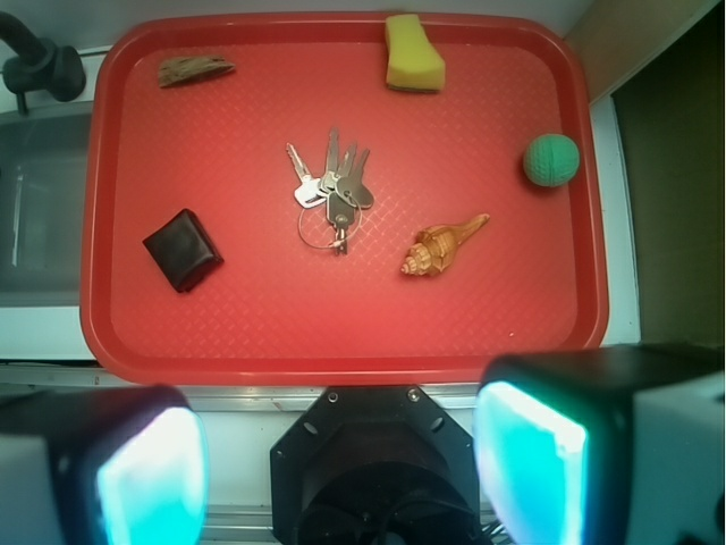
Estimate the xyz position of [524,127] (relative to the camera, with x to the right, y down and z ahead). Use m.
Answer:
(0.150, -0.125, 0.304)

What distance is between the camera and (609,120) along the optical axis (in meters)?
0.31

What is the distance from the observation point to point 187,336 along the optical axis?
0.29 metres

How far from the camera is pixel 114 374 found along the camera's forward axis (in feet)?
0.89

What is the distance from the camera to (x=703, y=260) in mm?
237

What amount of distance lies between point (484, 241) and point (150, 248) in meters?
0.26

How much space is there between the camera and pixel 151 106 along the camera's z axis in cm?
30.3

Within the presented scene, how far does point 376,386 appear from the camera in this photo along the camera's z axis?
273 mm

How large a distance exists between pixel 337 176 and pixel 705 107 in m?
0.27

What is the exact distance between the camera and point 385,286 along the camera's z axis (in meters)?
0.29

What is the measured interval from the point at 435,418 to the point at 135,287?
9.81 inches

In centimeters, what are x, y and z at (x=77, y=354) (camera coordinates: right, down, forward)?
(-21.4, 6.2, 28.7)

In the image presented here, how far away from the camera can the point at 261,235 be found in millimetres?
294

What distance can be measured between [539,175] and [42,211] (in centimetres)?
40.4

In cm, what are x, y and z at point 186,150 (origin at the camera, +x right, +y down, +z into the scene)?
(-12.9, -10.4, 30.0)

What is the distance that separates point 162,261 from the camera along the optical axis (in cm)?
27.0

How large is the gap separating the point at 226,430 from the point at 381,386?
0.408ft

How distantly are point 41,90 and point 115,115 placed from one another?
0.09 meters
